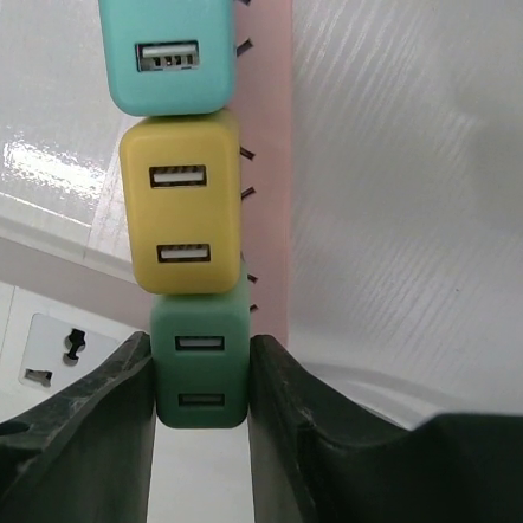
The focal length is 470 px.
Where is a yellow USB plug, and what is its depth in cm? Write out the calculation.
Position in the image: (180, 160)
Endpoints: (178, 118), (184, 294)
Size in pixels = sqrt((184 - 178)**2 + (294 - 118)**2) = 176 px
True size ~ 3.9 cm
Distance = focal length * true size / size in pixels = 470 * 3.9 / 176 = 10.4 cm
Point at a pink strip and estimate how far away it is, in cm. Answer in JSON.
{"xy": [262, 105], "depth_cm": 13.2}
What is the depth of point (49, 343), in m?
0.169
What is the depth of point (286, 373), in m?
0.097
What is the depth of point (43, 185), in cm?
17.3
